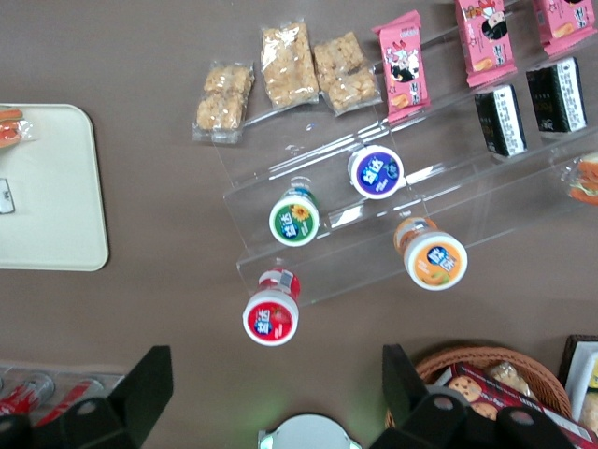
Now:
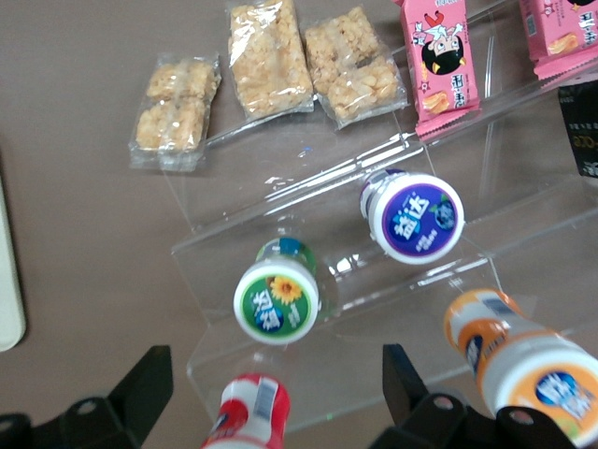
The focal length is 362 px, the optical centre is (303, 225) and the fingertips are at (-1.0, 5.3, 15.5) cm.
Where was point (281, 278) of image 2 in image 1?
[297, 205]
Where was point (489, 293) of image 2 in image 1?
[419, 218]
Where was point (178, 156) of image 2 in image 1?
[226, 133]
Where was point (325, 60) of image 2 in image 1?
[327, 69]
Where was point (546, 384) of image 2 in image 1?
[432, 253]
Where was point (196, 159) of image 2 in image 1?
[237, 135]
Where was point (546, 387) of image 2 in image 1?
[432, 255]
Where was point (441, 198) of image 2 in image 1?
[390, 160]
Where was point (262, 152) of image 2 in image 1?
[282, 131]
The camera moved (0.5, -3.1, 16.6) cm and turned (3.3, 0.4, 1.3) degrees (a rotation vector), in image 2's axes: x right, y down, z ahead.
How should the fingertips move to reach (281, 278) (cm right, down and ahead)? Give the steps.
Same point in image 1: (297, 205)
Lens distortion: small
Without the rotation = (297, 205) rotated by (-3.3, -0.4, -1.3) degrees = (294, 226)
Disparity in y = 226 - 278 = -52 px
Pixels from centre = 226 - 225 = 1 px
Depth = (focal length · move down - pixels from centre · move ahead) / disparity = (362 · (-3.1) - 1 · 16.6) / (-52) = (-1122.2 - 16.6) / (-52) = -1138.8 / (-52) = 21.9 cm
Right of the camera = (x - centre x) · depth / focal length = (281 - 303) · 21.9 / 362 = -1.3 cm
Down from the camera = (y - centre y) · depth / focal length = (278 - 225) · 21.9 / 362 = 3.2 cm
From the fingertips = (right, down, depth) - fingertips = (-1.3, 3.2, 21.9) - (-1.0, 5.3, 15.5) = (-0.3, -2.1, 6.4) cm
Would closing now pinch that exact spot? no
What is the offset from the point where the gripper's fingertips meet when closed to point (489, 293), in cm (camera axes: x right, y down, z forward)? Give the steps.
Same point in image 1: (419, 218)
Lens distortion: small
Without the rotation = (419, 218) rotated by (-3.3, -0.4, -1.3) degrees = (416, 236)
Disparity in x = 416 - 489 = -73 px
Pixels from centre = 416 - 303 = 113 px
Depth = (focal length · move right - pixels from centre · move ahead) / disparity = (362 · 0.5 - 113 · 16.6) / (-73) = (181 - 1875.8) / (-73) = -1694.8 / (-73) = 23.2 cm
Right of the camera = (x - centre x) · depth / focal length = (489 - 303) · 23.2 / 362 = 11.9 cm
Down from the camera = (y - centre y) · depth / focal length = (293 - 225) · 23.2 / 362 = 4.4 cm
From the fingertips = (right, down, depth) - fingertips = (11.9, 4.4, 23.2) - (-1.0, 5.3, 15.5) = (12.9, -0.9, 7.7) cm
Would closing now pinch that exact spot? no
